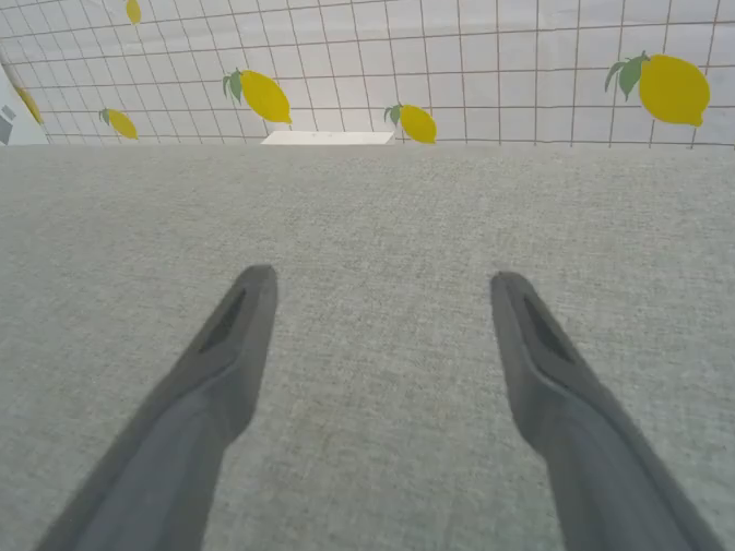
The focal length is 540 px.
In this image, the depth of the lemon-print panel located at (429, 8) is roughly 26.7 inches.
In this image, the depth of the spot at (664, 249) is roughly 6.8 inches.
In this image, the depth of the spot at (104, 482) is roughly 2.6 inches.
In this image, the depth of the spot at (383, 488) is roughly 4.8 inches.
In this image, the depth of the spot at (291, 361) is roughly 6.1 inches.
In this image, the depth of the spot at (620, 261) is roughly 6.7 inches.
